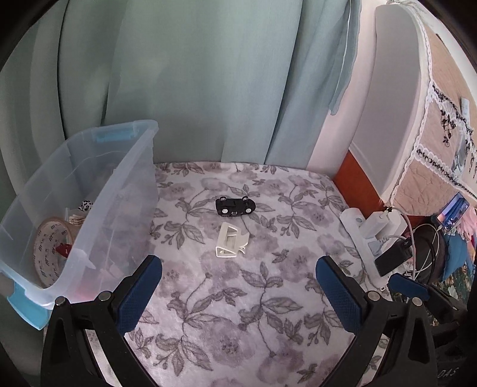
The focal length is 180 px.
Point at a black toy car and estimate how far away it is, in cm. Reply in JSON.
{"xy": [235, 206], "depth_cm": 32.7}
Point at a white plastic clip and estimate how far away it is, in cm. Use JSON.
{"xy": [230, 241], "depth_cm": 27.6}
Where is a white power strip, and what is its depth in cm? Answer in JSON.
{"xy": [362, 238], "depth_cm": 28.9}
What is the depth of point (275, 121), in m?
0.344
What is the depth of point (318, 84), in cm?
28.1
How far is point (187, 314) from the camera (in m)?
0.205
